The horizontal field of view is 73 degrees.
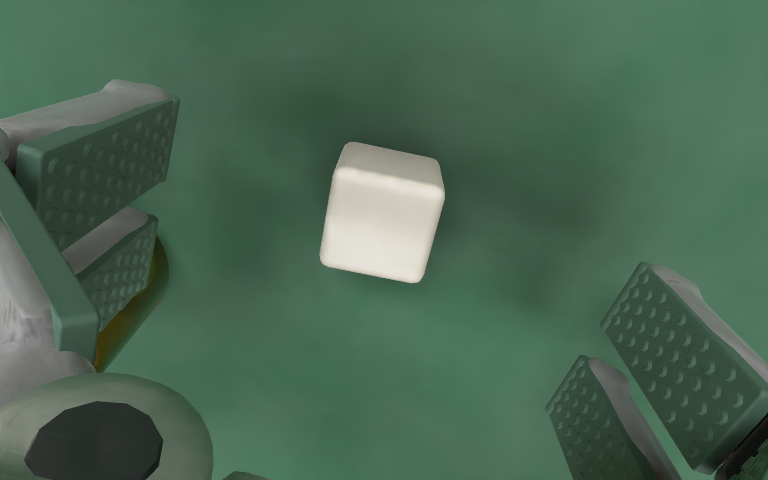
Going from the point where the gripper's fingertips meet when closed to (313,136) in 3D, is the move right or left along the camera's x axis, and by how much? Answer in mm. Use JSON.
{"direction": "left", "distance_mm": 21}

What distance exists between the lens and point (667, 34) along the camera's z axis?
13.2cm

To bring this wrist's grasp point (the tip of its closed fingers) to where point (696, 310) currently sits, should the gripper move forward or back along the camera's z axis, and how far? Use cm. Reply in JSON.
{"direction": "back", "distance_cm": 2.3}

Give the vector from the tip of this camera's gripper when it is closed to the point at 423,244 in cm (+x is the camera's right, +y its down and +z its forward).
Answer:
(0.9, -0.7, 0.0)

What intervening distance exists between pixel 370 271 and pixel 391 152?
0.111 ft

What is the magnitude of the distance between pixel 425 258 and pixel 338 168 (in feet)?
0.104

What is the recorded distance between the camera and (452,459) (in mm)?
199

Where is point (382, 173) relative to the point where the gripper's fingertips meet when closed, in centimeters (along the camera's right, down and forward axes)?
(-0.1, -2.4, -0.5)

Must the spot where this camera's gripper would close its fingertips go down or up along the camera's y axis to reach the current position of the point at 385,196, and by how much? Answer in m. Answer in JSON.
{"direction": "up", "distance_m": 0.019}

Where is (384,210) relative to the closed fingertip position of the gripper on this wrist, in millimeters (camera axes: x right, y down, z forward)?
(-1, -15, -3)

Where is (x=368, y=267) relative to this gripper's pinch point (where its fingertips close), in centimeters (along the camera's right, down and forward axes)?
(-0.5, -0.1, 0.4)

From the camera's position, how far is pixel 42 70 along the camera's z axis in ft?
0.464

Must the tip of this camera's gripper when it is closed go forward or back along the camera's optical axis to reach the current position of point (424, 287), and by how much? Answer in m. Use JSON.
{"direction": "forward", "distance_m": 0.038}

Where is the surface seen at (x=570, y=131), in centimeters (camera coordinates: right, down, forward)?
(5.2, -3.0, 14.4)

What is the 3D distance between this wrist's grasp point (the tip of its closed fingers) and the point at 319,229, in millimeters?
38

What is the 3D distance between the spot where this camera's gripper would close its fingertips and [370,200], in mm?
19

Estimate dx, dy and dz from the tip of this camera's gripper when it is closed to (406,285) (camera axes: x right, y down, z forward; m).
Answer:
(0.007, 0.007, 0.038)

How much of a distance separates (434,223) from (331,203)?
0.085 feet

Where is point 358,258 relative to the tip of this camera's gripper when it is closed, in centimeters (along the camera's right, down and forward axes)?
(-0.7, -0.3, 0.3)

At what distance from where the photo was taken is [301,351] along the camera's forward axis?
18.0cm
